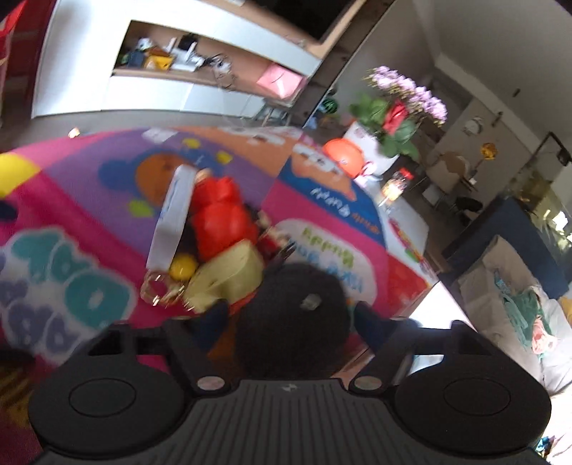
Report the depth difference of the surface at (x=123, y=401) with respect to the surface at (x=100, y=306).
roughly -0.095m
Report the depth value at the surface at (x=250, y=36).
roughly 1.451m
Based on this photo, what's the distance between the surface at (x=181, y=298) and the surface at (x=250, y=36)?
roughly 1.954m
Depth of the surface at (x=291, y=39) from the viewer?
roughly 1.781m
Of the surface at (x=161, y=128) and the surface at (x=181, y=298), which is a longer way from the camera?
the surface at (x=161, y=128)
